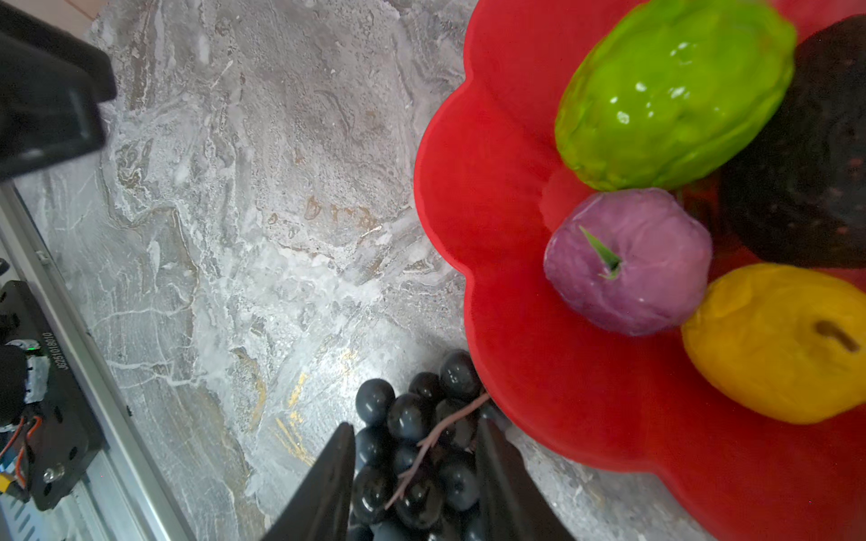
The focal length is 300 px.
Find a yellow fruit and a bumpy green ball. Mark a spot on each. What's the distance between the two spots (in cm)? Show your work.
Yellow fruit: at (774, 335), depth ≈ 9.8 cm
Bumpy green ball: at (674, 91), depth ≈ 10.1 cm
Offset across the image ≈ 8.1 cm
Depth offset = 10.1 − 9.8 = 0.3 cm
Total distance = √(offset across the image² + depth offset²) = √(8.1² + 0.3²) = 8.1 cm
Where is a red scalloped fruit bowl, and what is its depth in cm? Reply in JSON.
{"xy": [609, 397], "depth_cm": 11.7}
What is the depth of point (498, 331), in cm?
11.8
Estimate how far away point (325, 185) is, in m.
0.215
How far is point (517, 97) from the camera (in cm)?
15.0
